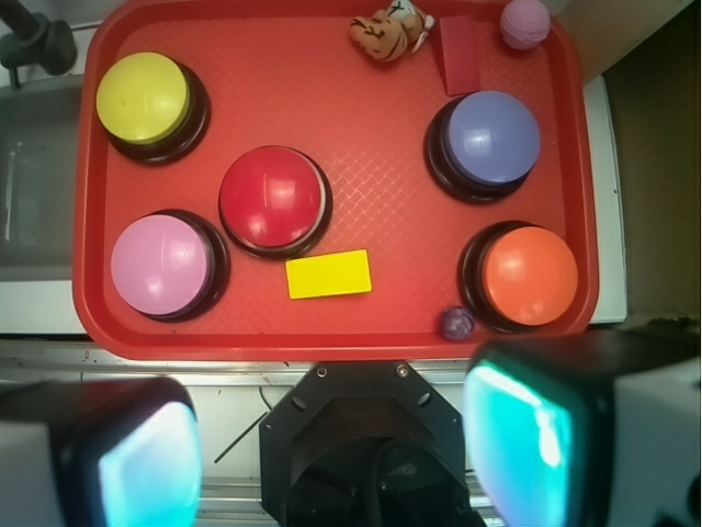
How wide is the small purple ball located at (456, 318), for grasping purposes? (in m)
0.025 metres
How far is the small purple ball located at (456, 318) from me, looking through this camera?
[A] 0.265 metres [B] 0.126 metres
[A]
